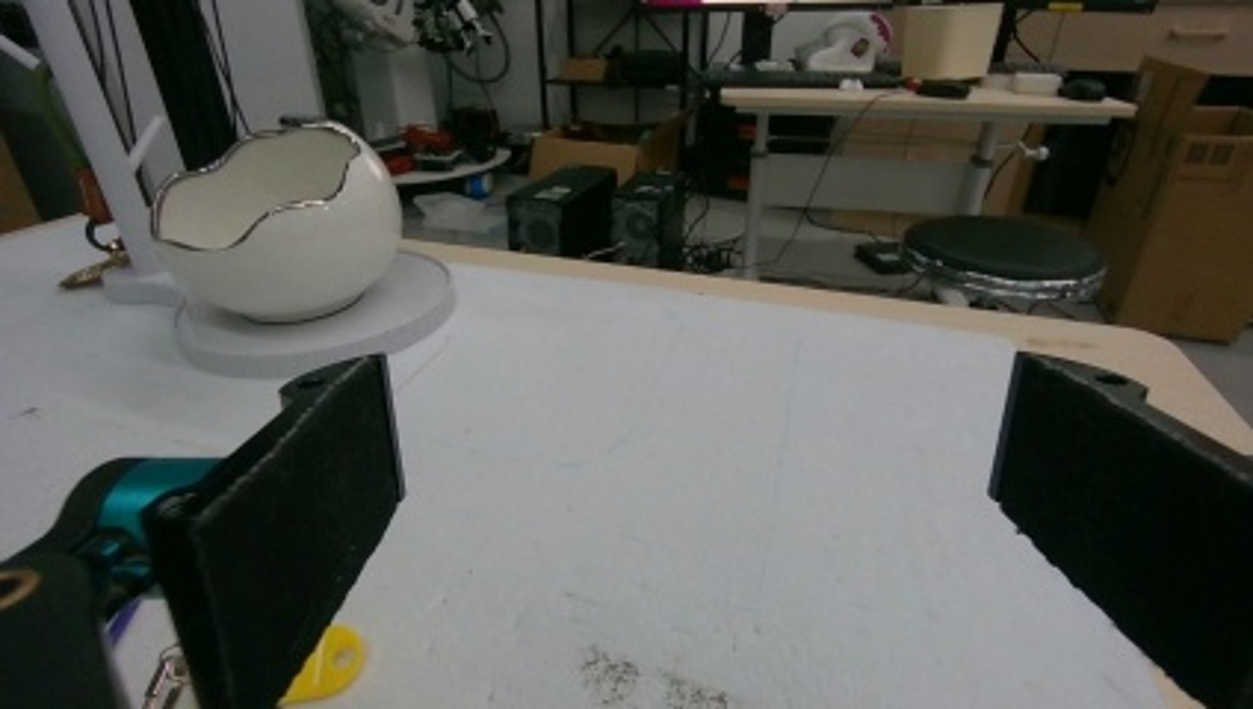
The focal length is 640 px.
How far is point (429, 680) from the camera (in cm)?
19.8
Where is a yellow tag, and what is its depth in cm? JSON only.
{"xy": [338, 660], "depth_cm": 20.0}
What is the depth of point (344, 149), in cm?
38.4
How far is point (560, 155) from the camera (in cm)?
254.2
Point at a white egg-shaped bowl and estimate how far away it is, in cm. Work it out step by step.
Location: (276, 223)
Edges: (174, 282), (389, 175)
Size in pixels = sqrt((389 - 174)^2 + (282 - 175)^2) = 240 px
True size ≈ 13.0 cm
Depth = focal length * true size / size in pixels = 640 * 13.0 / 240 = 34.7 cm
